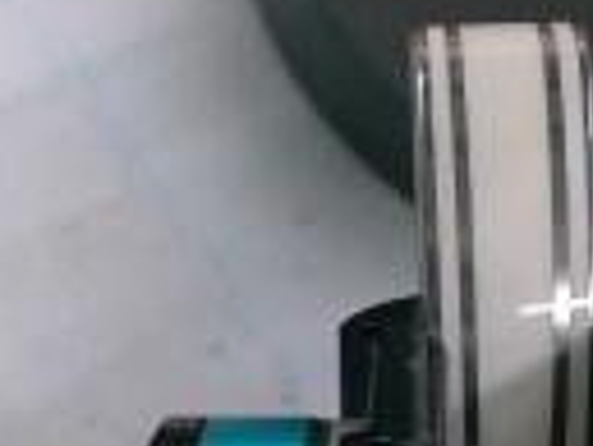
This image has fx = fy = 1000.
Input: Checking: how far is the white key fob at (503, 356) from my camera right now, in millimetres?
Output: Around 87 millimetres
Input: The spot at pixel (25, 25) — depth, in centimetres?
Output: Around 17.6 centimetres
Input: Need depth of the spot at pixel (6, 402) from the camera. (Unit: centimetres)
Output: Around 15.6 centimetres
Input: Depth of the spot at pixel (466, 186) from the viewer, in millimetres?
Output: Around 89 millimetres
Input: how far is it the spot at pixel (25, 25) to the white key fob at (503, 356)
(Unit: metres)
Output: Around 0.117 metres
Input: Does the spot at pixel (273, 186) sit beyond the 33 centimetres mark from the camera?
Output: No
